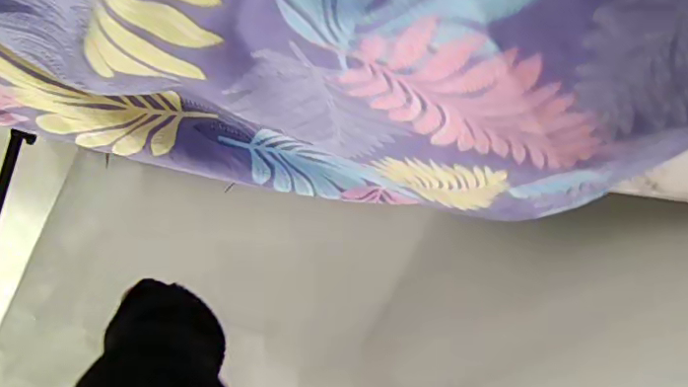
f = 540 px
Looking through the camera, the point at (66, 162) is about 1070 millimeters away.
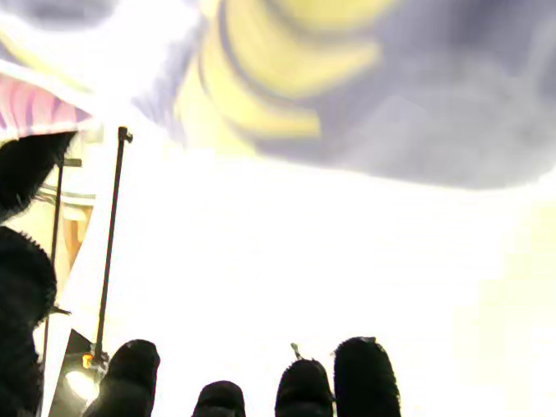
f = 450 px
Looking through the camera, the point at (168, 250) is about 831 millimeters away.
